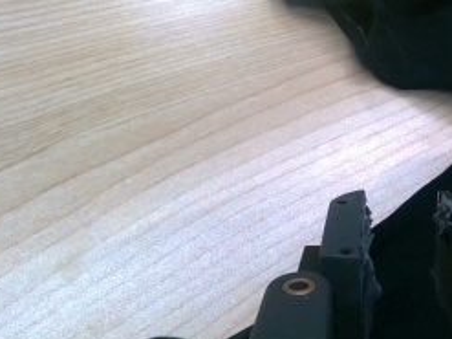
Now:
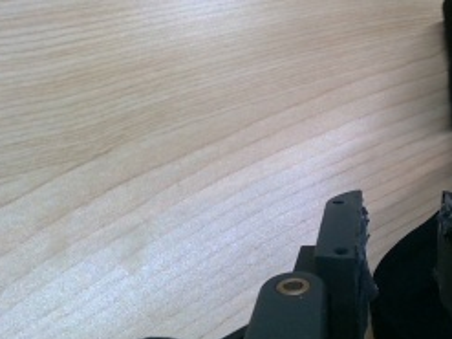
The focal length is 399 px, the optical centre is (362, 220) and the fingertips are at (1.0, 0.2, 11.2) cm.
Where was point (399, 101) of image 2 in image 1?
[365, 89]
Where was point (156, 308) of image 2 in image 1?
[97, 320]
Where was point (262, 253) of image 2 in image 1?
[216, 255]
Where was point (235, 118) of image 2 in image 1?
[186, 110]
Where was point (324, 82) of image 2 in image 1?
[284, 70]
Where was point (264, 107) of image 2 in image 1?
[218, 98]
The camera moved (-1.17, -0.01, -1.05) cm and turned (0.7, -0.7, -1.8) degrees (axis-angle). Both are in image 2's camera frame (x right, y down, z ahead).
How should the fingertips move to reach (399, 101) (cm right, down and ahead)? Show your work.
In image 1: (365, 89)
Lens distortion: small
With the camera's turn undone = (365, 89) rotated by (-0.7, 0.7, 1.8) degrees = (374, 95)
Parallax in x = 374 − 399 = -25 px
Pixels from centre = 374 − 362 = 12 px
Depth = (focal length × move right − pixels from centre × move ahead) / parallax = (399 × (-1.17) − 12 × (-1.05)) / (-25) = (-466.83 − (-12.6)) / (-25) = -454.23 / (-25) = 18.2 cm
Right of the camera = (x − centre x) × depth / focal length = (399 − 362) × 18.2 / 399 = 1.7 cm
Down from the camera = (y − centre y) × depth / focal length = (101 − 220) × 18.2 / 399 = -5.4 cm
Offset = (right, down, depth) − fingertips = (1.7, -5.4, 18.2) − (1.0, 0.2, 11.2) = (0.7, -5.6, 7.0) cm
Would closing now pinch that exact spot? no
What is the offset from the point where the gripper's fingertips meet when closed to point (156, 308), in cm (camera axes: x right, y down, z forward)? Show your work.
In image 1: (97, 320)
Lens distortion: small
With the camera's turn undone = (97, 320) rotated by (-0.7, 0.7, 1.8) degrees = (100, 316)
Parallax in x = 100 − 156 = -56 px
Pixels from centre = 100 − 362 = -262 px
Depth = (focal length × move right − pixels from centre × move ahead) / parallax = (399 × (-1.17) − (-262) × (-1.05)) / (-56) = (-466.83 − 275.1) / (-56) = -741.93 / (-56) = 13.2 cm
Right of the camera = (x − centre x) × depth / focal length = (156 − 362) × 13.2 / 399 = -6.8 cm
Down from the camera = (y − centre y) × depth / focal length = (308 − 220) × 13.2 / 399 = 2.9 cm
Offset = (right, down, depth) − fingertips = (-6.8, 2.9, 13.2) − (1.0, 0.2, 11.2) = (-7.8, 2.7, 2.0) cm
Would closing now pinch that exact spot? no
